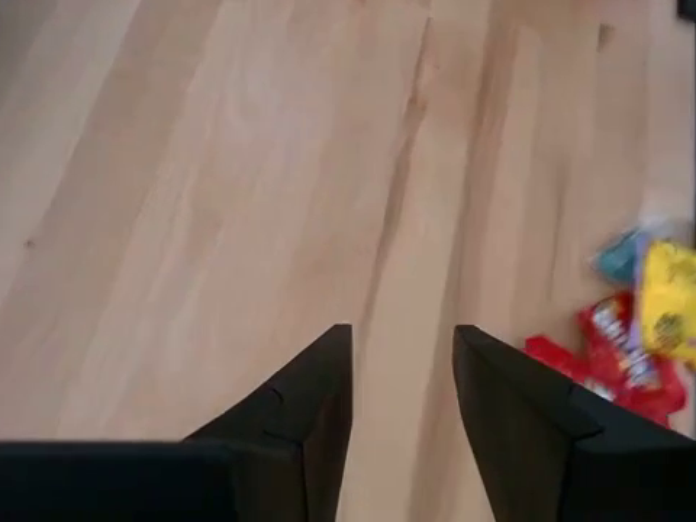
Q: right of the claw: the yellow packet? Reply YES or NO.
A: YES
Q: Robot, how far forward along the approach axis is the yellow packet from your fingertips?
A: 19.0 cm
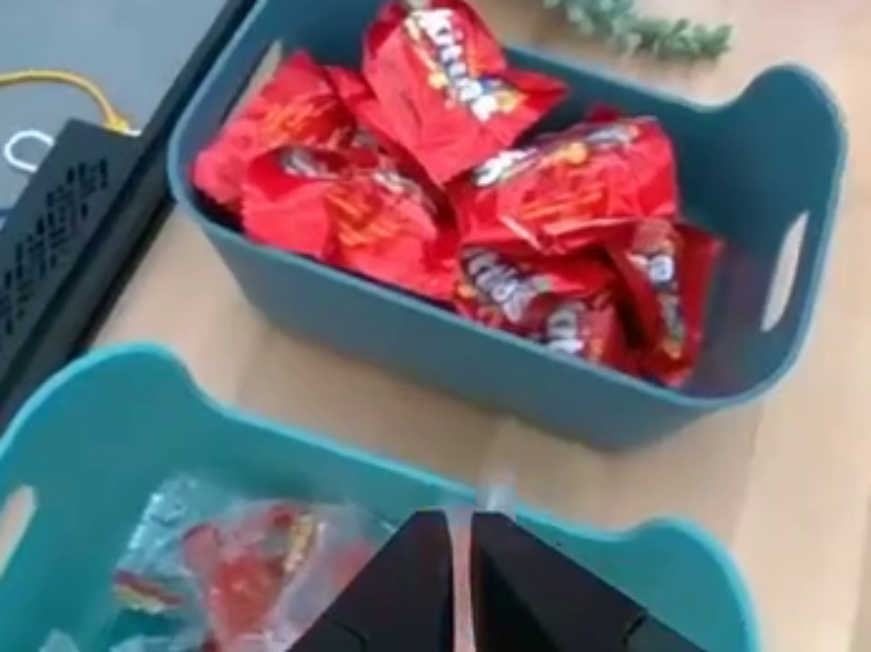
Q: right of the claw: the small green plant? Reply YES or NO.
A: YES
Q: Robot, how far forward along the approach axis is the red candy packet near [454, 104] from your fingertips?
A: 20.5 cm
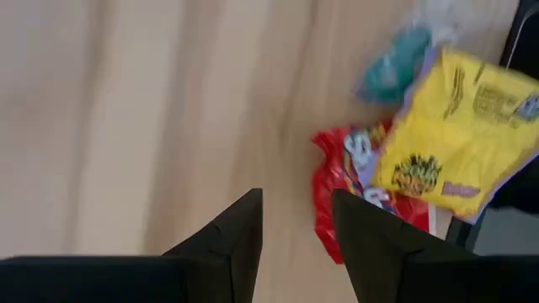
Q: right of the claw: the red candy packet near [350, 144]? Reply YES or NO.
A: YES
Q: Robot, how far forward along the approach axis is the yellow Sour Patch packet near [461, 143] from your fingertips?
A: 4.0 cm
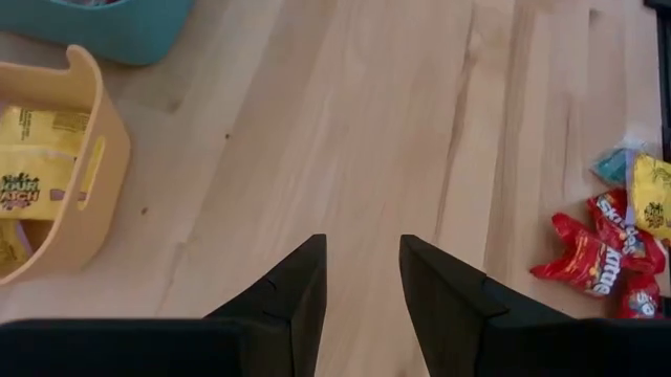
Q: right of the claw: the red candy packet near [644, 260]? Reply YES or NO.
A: YES
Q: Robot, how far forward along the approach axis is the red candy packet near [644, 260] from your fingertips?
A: 16.8 cm
